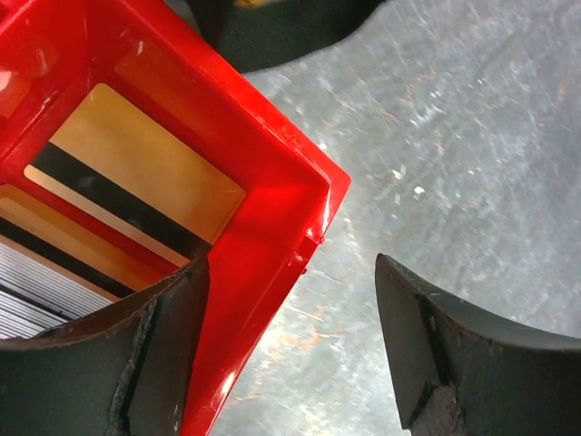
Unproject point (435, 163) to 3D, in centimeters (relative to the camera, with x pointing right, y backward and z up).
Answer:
(10.9, -27.8, 4.4)

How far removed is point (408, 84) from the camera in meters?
0.261

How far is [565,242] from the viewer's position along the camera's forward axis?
0.382 m

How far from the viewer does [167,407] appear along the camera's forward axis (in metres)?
0.101

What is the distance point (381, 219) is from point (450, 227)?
0.247 feet

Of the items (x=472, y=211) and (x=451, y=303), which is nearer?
(x=451, y=303)

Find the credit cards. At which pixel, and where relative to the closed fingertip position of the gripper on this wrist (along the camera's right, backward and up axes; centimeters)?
(136, 173), offset (-7.5, -2.2, 4.2)

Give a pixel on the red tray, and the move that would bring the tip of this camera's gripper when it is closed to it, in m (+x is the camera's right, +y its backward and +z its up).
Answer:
(272, 182), offset (-0.009, -0.026, 0.038)

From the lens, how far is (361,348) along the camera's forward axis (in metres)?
0.251

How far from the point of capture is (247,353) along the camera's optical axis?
140 mm

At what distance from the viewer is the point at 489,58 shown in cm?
30.6

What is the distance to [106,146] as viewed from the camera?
0.164 meters

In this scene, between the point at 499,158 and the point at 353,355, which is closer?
the point at 353,355

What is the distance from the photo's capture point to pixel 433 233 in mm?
281

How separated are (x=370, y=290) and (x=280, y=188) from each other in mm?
118

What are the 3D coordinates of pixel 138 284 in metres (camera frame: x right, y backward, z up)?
(-0.079, -0.176, -0.033)

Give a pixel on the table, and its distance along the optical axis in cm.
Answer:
(454, 136), 28.8 cm

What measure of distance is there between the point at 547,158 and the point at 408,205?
20.1 centimetres

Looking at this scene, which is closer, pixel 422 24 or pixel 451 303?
pixel 451 303

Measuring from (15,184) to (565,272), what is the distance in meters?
0.481
